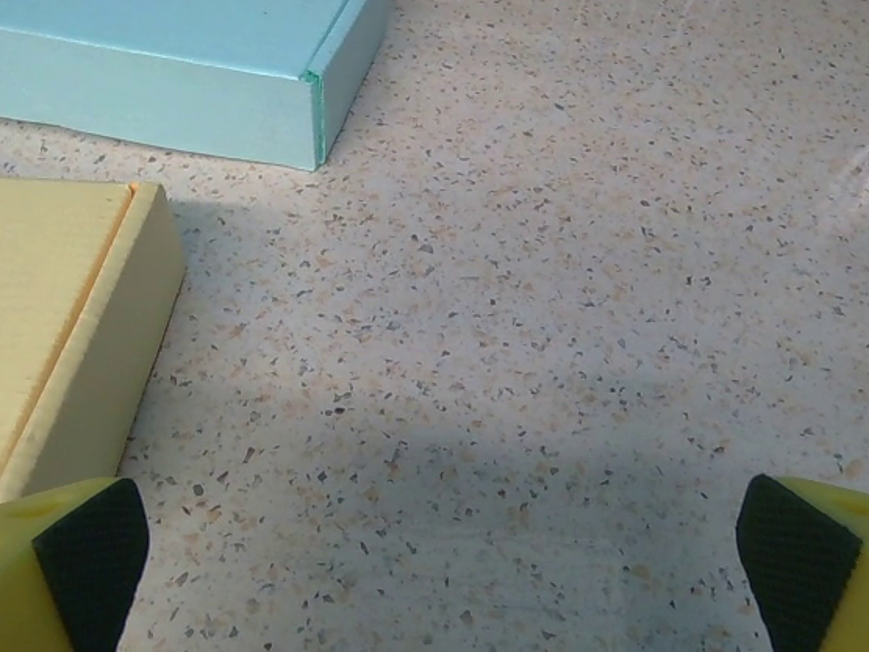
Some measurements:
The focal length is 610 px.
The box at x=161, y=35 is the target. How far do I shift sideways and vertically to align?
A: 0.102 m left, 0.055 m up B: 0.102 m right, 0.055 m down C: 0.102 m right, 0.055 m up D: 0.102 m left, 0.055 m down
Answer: A
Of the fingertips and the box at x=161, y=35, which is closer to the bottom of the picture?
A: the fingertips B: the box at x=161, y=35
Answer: A
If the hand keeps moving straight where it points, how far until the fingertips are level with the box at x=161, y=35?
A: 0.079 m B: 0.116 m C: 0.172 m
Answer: C
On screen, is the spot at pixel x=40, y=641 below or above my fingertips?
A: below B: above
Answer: A
